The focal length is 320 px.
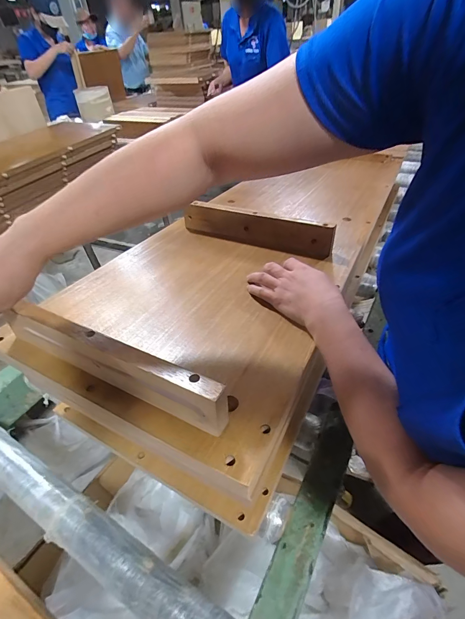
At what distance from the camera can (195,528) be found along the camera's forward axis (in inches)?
33.16

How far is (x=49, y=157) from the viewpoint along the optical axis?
1.128 metres

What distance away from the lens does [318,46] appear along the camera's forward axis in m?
0.226

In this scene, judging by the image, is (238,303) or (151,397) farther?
(238,303)

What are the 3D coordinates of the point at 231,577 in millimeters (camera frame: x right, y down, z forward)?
(-1, 591, 695)

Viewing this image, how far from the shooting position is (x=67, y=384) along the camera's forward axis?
13.74 inches

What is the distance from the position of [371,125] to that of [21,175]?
121.1cm

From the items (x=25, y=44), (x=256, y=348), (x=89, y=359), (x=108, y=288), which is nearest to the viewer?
(x=89, y=359)

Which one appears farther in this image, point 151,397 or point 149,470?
point 149,470

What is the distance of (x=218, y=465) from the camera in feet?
0.911

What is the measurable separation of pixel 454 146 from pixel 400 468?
9.80 inches

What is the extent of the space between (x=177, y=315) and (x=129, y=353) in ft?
0.458

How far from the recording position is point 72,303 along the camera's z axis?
480 millimetres

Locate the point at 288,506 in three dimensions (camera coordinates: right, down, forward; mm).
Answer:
(81, 285, 455)

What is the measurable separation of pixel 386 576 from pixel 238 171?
0.695m

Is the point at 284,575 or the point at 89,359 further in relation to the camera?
the point at 284,575

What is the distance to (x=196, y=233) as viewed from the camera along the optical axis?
65.5 cm

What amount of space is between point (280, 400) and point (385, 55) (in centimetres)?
29.0

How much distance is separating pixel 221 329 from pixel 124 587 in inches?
13.85

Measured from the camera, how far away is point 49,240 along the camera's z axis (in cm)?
30.9

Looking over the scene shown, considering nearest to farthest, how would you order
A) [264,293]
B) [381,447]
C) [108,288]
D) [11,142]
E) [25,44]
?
1. [381,447]
2. [264,293]
3. [108,288]
4. [11,142]
5. [25,44]

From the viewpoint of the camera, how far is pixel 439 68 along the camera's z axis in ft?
0.607

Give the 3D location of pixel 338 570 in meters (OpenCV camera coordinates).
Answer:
(0.227, 0.558, 0.674)
